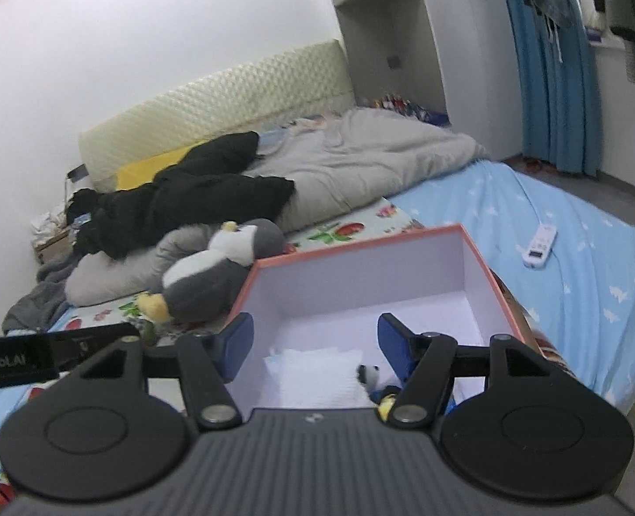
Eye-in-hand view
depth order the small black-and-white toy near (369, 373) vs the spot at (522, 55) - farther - the spot at (522, 55)
